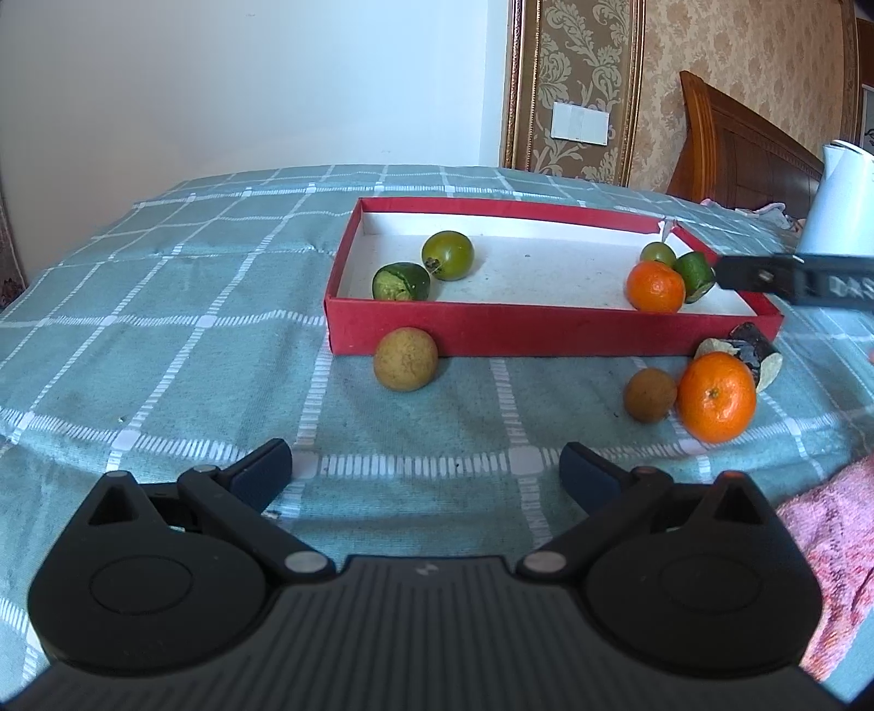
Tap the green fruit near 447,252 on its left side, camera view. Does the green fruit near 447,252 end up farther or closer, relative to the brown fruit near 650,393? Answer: closer
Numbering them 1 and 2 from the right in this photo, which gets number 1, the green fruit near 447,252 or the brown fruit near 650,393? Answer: the brown fruit
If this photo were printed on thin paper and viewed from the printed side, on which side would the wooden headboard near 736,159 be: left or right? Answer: right
